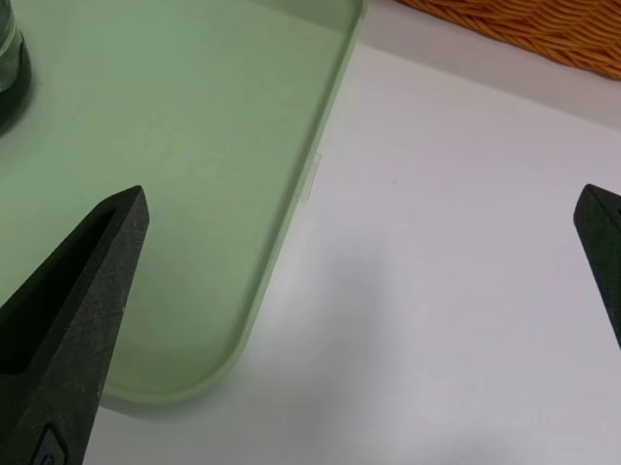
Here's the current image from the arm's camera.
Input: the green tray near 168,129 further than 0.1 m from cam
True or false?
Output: True
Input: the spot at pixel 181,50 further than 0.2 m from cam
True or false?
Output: True
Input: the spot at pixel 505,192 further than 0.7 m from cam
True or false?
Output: False
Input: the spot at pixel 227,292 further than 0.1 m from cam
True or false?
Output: True
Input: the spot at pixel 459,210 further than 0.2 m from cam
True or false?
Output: True
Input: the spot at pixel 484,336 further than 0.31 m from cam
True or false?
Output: False
